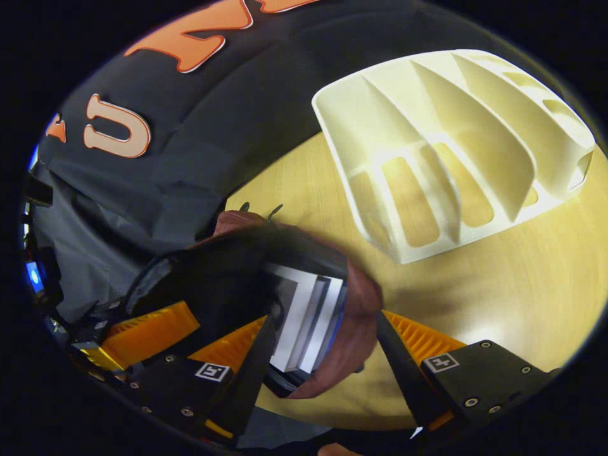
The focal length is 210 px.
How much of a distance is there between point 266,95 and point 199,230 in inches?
22.35

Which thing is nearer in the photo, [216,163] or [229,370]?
[229,370]

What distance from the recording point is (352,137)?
278 mm

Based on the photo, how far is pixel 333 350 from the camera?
0.188 meters

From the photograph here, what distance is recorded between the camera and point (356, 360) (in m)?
0.190

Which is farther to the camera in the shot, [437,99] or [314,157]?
[314,157]

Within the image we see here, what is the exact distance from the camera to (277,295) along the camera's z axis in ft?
0.978

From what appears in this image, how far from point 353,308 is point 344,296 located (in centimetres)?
2.8

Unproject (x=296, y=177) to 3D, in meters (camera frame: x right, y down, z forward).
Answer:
(-0.019, -0.138, 0.481)

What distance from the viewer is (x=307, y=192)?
43.0cm

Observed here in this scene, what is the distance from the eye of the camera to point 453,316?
0.164m

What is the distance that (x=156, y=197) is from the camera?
2.102 feet

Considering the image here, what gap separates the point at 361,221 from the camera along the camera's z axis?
0.546 feet

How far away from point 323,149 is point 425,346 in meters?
0.482

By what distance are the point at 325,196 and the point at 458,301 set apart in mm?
306

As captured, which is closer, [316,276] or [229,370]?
[229,370]

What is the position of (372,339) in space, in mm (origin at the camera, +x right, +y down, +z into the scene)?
(81, 151, 201)
